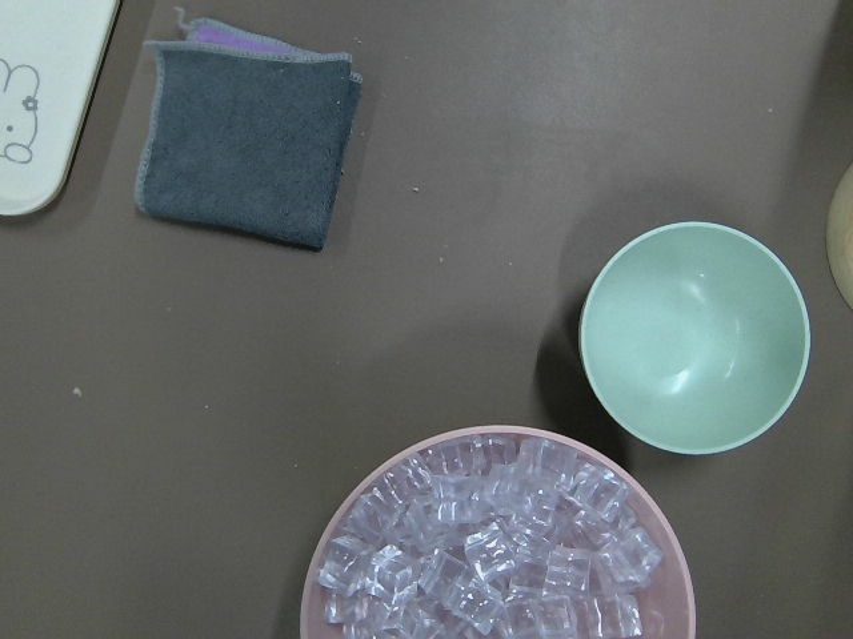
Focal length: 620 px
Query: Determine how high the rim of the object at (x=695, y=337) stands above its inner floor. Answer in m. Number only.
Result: 0.05
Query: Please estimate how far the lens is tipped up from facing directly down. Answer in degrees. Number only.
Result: 2
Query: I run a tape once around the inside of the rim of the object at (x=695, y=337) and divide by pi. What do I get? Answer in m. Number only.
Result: 0.13
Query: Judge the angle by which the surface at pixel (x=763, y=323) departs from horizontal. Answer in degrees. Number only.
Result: 59
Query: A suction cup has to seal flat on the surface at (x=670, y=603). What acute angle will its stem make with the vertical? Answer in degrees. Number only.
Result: 71
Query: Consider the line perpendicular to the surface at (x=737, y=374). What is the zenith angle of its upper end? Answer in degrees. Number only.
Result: 50
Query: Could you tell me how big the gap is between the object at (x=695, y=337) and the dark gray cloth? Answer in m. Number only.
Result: 0.16
